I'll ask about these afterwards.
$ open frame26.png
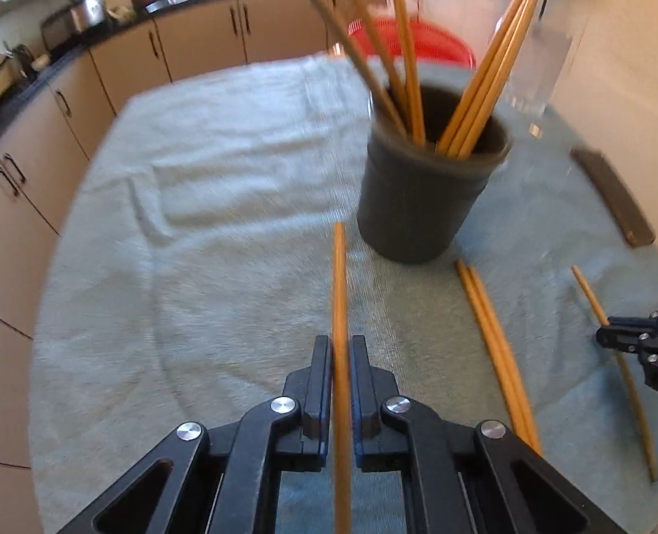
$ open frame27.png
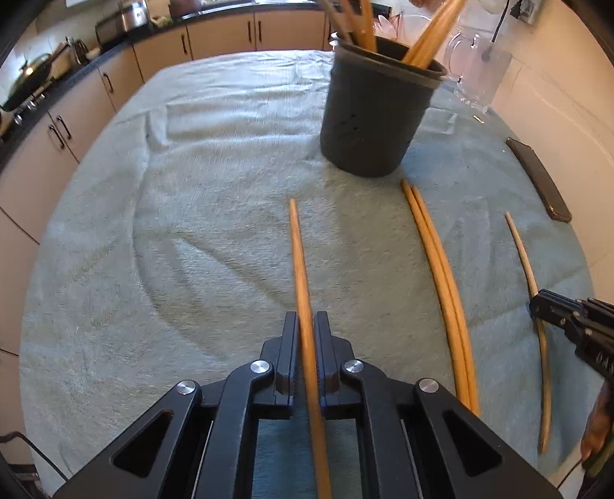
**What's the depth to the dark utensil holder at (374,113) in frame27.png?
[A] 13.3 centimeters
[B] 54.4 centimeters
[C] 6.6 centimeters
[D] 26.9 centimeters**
[A] 13.3 centimeters

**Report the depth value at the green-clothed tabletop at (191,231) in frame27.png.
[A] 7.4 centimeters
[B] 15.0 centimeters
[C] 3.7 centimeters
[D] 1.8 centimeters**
[B] 15.0 centimeters

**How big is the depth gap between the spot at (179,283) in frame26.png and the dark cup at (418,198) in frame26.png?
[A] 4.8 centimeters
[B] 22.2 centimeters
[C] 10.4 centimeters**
[A] 4.8 centimeters

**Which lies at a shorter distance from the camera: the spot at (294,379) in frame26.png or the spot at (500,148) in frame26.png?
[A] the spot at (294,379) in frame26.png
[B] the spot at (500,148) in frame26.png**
[A] the spot at (294,379) in frame26.png

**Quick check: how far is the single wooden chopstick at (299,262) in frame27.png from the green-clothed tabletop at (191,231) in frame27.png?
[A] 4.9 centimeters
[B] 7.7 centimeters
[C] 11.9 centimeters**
[B] 7.7 centimeters

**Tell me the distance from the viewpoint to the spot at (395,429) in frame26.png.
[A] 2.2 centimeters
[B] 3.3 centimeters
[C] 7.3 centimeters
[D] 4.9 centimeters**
[C] 7.3 centimeters

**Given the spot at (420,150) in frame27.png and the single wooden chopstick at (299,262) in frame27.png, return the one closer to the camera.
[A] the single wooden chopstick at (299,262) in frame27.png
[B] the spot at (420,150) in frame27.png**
[A] the single wooden chopstick at (299,262) in frame27.png

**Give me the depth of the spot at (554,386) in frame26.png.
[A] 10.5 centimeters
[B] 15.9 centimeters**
[B] 15.9 centimeters

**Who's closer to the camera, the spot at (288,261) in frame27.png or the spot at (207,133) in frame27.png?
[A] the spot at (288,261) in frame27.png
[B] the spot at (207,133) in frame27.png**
[A] the spot at (288,261) in frame27.png

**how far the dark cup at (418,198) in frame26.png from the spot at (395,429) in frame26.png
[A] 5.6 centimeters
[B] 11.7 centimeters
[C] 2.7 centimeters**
[B] 11.7 centimeters

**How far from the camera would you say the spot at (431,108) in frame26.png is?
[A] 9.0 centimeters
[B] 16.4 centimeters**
[B] 16.4 centimeters

